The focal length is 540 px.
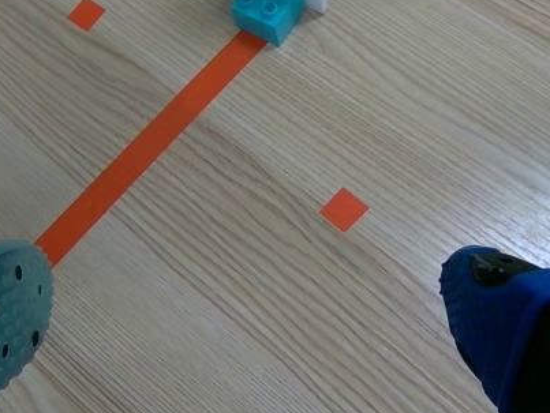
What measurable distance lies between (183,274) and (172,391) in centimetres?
6.4

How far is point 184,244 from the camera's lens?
30.4 centimetres

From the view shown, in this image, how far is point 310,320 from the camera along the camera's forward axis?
0.28m

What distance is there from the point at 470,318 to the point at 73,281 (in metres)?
0.25

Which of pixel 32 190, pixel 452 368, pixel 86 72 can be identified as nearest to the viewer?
pixel 452 368

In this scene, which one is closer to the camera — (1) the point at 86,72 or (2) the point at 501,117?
(2) the point at 501,117

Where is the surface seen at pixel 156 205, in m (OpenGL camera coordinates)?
(-0.069, 0.000, -0.314)

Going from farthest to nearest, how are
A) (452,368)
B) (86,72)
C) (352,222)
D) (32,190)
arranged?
(86,72)
(32,190)
(352,222)
(452,368)

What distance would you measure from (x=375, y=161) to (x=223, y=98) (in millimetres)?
101

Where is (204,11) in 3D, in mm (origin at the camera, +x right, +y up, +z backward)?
(-46, 126, -357)

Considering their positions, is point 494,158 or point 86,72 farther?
point 86,72

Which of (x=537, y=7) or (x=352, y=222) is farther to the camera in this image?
(x=537, y=7)

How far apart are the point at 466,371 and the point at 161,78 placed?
0.814ft

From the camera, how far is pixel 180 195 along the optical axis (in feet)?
1.03

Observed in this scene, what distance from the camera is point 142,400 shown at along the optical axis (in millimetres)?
277

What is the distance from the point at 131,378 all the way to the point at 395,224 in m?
0.17

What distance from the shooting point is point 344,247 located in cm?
29.3

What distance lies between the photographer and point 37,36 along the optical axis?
366mm

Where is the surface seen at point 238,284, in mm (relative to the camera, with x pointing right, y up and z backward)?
(-20, -43, -293)

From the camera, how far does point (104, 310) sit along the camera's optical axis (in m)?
0.30

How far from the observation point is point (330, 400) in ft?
0.87

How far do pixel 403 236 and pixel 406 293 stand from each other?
0.105 feet

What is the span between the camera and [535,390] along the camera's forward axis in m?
0.09
